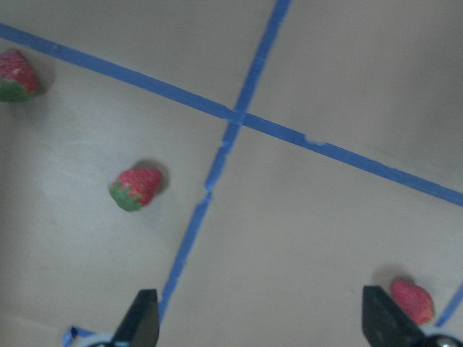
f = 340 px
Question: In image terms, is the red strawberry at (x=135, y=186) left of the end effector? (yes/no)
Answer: Yes

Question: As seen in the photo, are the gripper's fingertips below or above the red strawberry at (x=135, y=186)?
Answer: Below

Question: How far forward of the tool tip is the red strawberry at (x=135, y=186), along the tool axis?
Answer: About 8.3 cm

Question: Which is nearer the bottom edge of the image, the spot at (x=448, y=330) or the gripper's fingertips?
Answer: The spot at (x=448, y=330)

